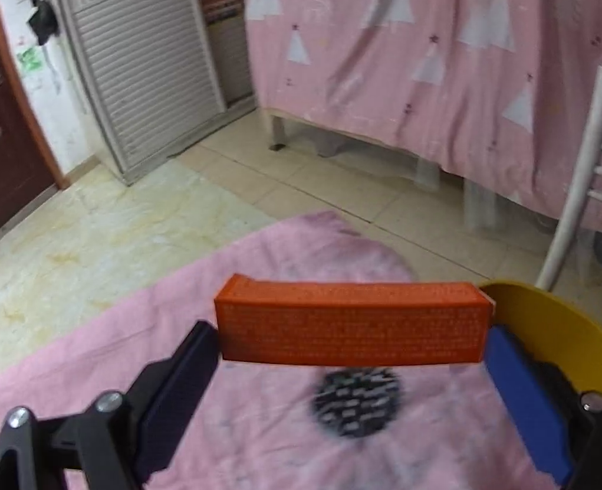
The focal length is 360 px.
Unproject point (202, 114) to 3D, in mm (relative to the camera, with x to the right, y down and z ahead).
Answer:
(-619, -782, 2072)

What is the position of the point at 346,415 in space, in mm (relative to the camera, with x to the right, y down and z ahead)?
(23, 94, 184)

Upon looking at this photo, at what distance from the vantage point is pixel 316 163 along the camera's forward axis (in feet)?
5.632

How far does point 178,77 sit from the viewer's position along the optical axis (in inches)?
72.09

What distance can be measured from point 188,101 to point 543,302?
81.96 inches

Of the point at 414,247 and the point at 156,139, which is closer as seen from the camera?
the point at 414,247

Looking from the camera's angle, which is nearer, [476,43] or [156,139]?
[476,43]

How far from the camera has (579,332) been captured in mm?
302

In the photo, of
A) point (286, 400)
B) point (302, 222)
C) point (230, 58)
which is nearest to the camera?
point (286, 400)

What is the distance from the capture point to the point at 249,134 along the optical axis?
2.057 m

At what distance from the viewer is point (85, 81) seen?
145.8cm

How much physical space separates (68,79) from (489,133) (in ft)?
7.007

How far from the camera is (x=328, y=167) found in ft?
5.496

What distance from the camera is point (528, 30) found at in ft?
2.432

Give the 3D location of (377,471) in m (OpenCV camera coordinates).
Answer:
(0.035, 0.117, 0.158)

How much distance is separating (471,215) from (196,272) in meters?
1.128

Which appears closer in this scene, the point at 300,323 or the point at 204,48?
the point at 300,323

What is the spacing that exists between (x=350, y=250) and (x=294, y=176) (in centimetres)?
145.1

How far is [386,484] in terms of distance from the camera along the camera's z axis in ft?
0.498

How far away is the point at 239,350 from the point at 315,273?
0.149 meters

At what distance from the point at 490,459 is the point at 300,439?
10.3cm

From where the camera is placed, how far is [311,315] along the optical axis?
10.7cm

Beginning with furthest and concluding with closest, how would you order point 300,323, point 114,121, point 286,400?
point 114,121 > point 286,400 > point 300,323
